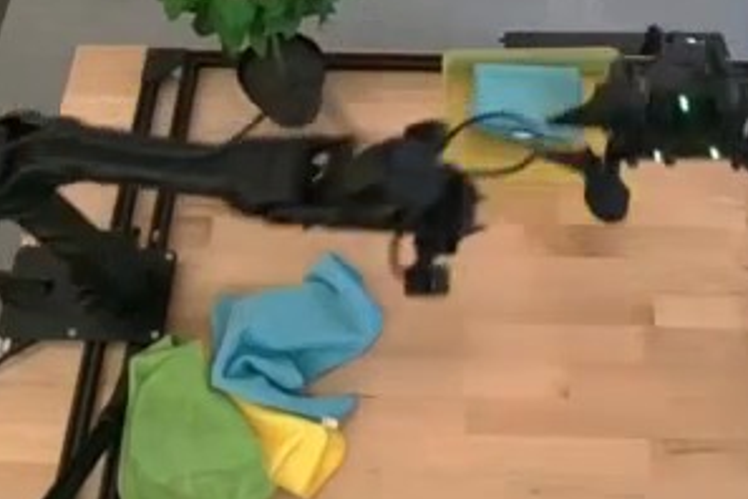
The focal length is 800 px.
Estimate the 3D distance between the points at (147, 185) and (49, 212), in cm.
16.3
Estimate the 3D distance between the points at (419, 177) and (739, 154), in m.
0.306
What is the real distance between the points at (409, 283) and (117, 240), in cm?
35.7
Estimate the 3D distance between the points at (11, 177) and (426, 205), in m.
0.355
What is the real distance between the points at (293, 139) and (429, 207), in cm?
14.2
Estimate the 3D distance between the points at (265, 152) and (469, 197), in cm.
19.5
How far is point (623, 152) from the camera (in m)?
0.847
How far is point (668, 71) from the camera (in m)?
0.759
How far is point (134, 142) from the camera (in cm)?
68.1
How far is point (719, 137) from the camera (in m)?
0.794
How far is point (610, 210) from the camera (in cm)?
82.5
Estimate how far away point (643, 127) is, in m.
0.816
